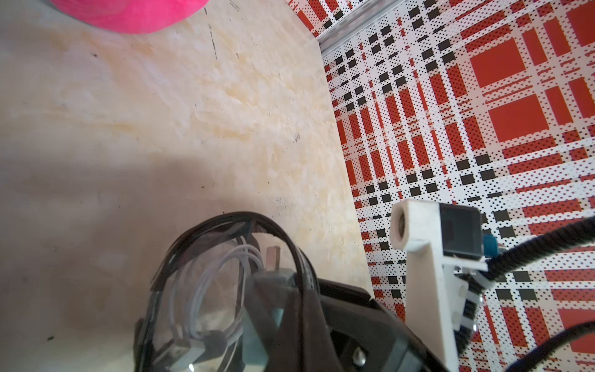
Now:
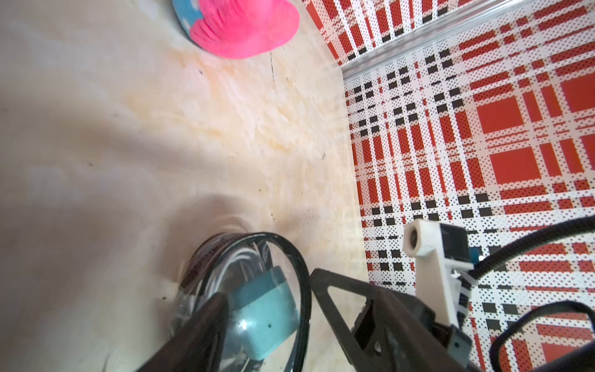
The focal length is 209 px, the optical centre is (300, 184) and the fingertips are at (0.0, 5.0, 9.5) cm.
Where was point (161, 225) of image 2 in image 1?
[39, 250]
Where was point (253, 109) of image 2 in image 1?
[186, 94]
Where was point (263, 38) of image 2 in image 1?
[169, 1]
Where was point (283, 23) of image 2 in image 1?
out of view
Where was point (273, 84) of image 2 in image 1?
[215, 62]
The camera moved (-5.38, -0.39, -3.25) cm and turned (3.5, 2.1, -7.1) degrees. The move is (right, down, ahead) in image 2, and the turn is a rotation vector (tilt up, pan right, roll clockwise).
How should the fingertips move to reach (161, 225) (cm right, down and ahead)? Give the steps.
Match in image 1: (39, 250)
Lens distortion: small
With the camera's turn undone = (39, 250) rotated by (-3.5, -2.1, 7.1) degrees = (6, 232)
Shift in x = 6 − 161 = -155 px
Pixels from centre = 6 − 300 = -294 px
Depth = (focal length × move right − pixels from centre × move ahead) / shift = (209 × (-5.38) − (-294) × (-3.25)) / (-155) = (-1124.42 − 955.5) / (-155) = -2079.92 / (-155) = 13.4 cm
Right of the camera = (x − centre x) × depth / focal length = (161 − 300) × 13.4 / 209 = -8.9 cm
Down from the camera = (y − centre y) × depth / focal length = (225 − 184) × 13.4 / 209 = 2.6 cm
Offset = (right, down, depth) − fingertips = (-8.9, 2.6, 13.4) − (0.0, 5.0, 9.5) = (-8.9, -2.4, 3.9) cm
If I closed now, would that point be between the fingertips? no
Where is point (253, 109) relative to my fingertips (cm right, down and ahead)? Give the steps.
Match in image 1: (186, 94)
Lens distortion: small
With the camera's turn undone = (186, 94) rotated by (-3.5, -2.1, 7.1) degrees = (190, 94)
Shift in x = 190 − 253 = -63 px
Pixels from centre = 190 − 300 = -110 px
Depth = (focal length × move right − pixels from centre × move ahead) / shift = (209 × (-5.38) − (-110) × (-3.25)) / (-63) = (-1124.42 − 357.5) / (-63) = -1481.92 / (-63) = 23.5 cm
Right of the camera ≈ -5.3 cm
Down from the camera ≈ -7.8 cm
Offset = (right, down, depth) − fingertips = (-5.3, -7.8, 23.5) − (0.0, 5.0, 9.5) = (-5.3, -12.8, 14.0) cm
If I closed now, would that point be between the fingertips? no
